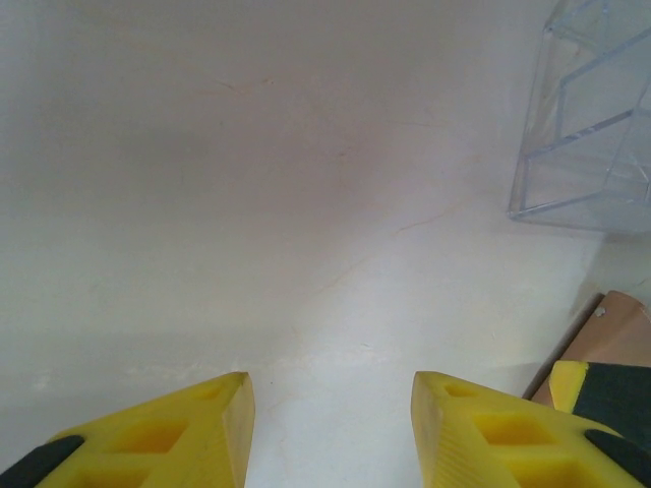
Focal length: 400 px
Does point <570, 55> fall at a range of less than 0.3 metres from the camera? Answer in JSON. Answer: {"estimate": true}
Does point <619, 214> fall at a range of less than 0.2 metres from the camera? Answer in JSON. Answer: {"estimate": false}
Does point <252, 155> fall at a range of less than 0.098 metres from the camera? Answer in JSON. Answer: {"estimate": false}
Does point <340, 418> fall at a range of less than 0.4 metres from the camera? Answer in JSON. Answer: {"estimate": true}
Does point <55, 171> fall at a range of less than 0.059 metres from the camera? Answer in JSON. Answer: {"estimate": false}
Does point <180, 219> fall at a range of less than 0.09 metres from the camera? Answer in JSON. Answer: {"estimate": false}
